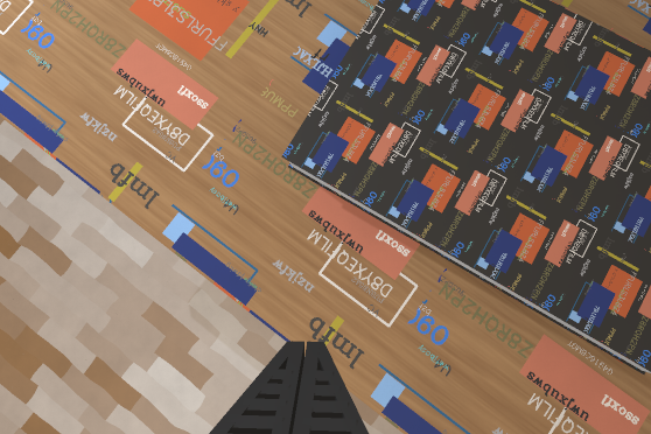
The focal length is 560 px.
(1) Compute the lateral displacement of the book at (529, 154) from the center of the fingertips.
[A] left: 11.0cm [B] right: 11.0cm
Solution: B
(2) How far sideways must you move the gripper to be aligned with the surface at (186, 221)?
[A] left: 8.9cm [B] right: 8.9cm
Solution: A
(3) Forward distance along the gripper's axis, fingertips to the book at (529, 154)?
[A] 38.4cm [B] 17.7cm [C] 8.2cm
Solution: B
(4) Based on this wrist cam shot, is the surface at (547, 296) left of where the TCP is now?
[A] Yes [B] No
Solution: B
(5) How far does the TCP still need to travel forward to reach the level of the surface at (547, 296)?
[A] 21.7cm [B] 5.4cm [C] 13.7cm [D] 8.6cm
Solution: C
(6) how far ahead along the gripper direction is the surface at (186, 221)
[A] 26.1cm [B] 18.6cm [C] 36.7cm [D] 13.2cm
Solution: B
